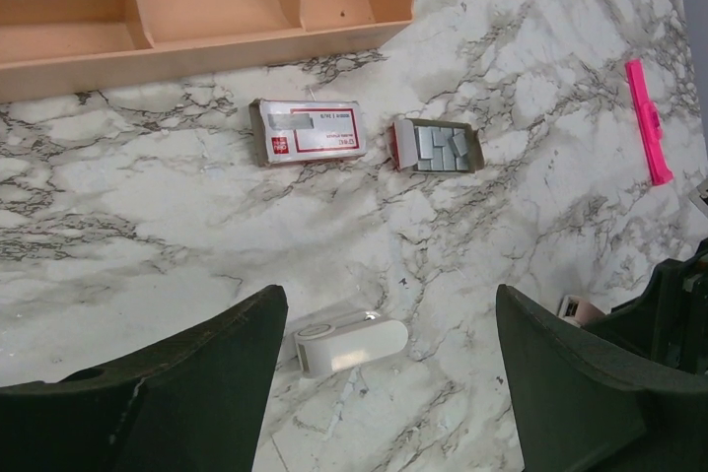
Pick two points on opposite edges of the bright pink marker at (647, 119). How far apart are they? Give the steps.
Real size ≈ 15.7 cm
Endpoints: (634, 60), (663, 183)
Size in pixels = √((663 − 634)² + (183 − 60)²) = 126 px
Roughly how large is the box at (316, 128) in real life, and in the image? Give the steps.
Real size ≈ 6.9 cm
Endpoints: (254, 132), (362, 126)
Size in pixels = √((362 − 254)² + (132 − 126)²) = 108 px
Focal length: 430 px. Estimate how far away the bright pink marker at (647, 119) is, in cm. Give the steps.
Distance from the camera = focal length × real size ÷ size in pixels = 430 × 15.7 ÷ 126 = 53.6 cm
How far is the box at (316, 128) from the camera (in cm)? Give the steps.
Distance from the camera = focal length × real size ÷ size in pixels = 430 × 6.9 ÷ 108 = 27.5 cm
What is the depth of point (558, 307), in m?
0.429
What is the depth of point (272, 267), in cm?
26.7
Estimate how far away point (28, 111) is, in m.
0.202
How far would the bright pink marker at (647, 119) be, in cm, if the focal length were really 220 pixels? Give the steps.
Distance from the camera = focal length × real size ÷ size in pixels = 220 × 15.7 ÷ 126 = 27.4 cm
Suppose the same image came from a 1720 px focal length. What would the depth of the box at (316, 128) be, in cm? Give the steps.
Distance from the camera = focal length × real size ÷ size in pixels = 1720 × 6.9 ÷ 108 = 109.9 cm
